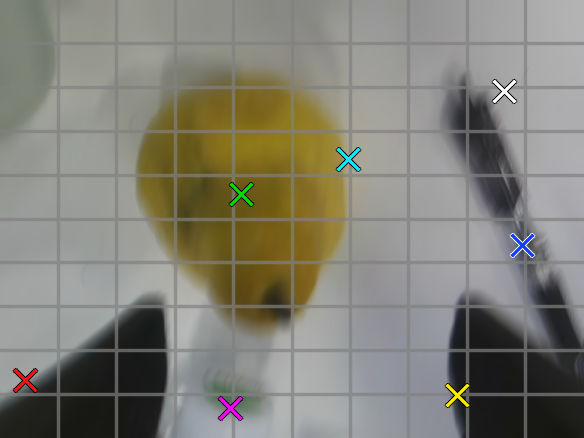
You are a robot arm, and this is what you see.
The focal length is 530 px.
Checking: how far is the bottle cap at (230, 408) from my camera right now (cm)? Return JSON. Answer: {"result_cm": 18.7}
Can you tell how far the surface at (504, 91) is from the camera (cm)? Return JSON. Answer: {"result_cm": 21.0}
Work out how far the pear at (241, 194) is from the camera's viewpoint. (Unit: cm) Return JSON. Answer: {"result_cm": 13.7}
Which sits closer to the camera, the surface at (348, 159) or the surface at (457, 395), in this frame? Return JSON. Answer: {"result": "surface at (457, 395)"}
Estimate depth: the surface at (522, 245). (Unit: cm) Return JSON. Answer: {"result_cm": 22.1}
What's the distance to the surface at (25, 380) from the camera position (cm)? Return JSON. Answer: {"result_cm": 21.6}
